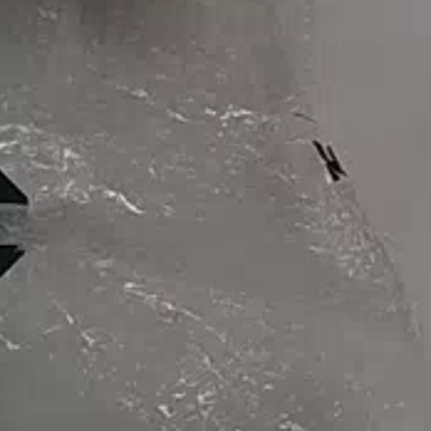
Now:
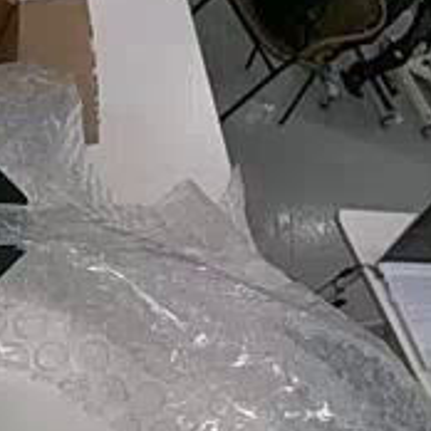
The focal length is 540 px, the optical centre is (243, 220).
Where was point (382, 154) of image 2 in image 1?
out of view
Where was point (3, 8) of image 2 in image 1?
out of view
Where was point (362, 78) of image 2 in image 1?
out of view
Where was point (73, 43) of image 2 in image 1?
out of view
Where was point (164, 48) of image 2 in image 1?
out of view
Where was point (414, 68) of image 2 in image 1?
out of view
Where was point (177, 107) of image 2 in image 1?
out of view
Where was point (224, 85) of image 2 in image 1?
out of view
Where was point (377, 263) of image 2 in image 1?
out of view
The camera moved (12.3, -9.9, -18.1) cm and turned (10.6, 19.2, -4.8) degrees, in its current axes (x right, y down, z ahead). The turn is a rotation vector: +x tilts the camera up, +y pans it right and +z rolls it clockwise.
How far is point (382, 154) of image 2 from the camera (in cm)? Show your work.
In image 1: out of view, so can't triangulate
Depth by eye ~ 333.2 cm
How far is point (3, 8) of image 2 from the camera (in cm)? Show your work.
In image 1: out of view, so can't triangulate
Depth by eye ~ 59.2 cm
